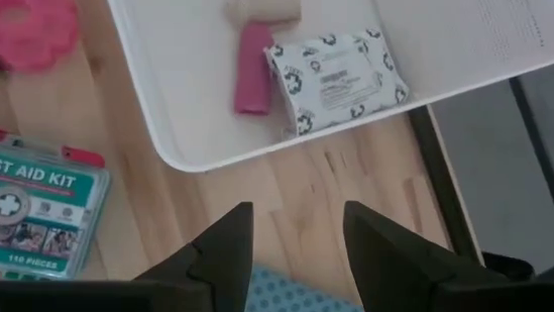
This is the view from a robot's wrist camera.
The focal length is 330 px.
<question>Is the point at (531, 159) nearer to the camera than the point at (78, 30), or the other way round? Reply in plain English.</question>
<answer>The nearer one is the point at (78, 30).</answer>
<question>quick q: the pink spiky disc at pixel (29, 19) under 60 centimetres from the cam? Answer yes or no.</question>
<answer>Yes</answer>
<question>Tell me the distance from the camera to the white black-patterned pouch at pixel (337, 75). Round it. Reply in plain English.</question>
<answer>That's 40 centimetres.</answer>
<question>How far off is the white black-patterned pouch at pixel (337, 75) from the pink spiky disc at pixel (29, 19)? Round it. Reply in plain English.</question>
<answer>Best guess: 36 centimetres.</answer>
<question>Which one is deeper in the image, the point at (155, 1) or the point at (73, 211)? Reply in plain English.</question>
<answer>The point at (155, 1) is farther.</answer>
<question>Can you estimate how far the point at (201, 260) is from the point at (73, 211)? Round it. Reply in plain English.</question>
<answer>My estimate is 31 centimetres.</answer>
